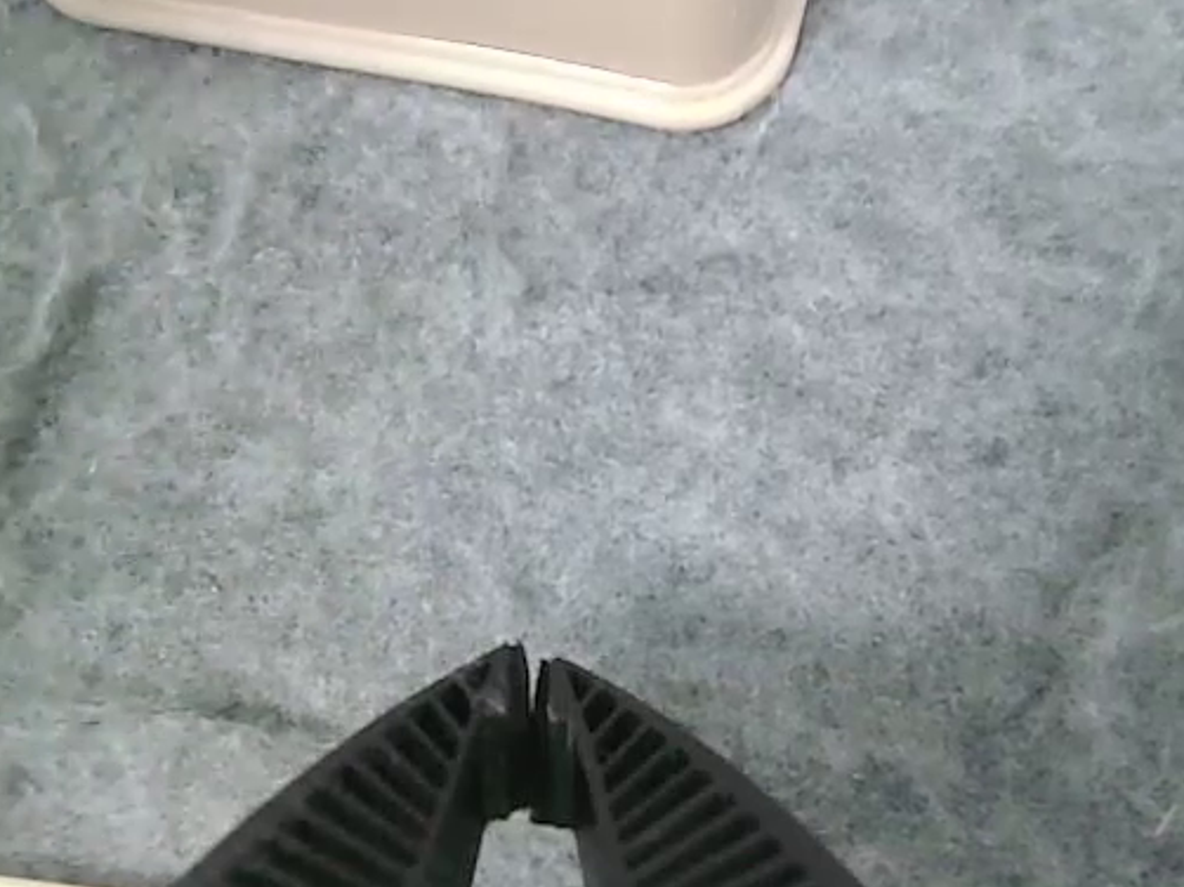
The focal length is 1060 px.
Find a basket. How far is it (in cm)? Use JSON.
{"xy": [449, 15], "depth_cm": 17.6}
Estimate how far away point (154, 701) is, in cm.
16.1
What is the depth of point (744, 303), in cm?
17.3
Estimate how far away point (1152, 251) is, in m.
0.168
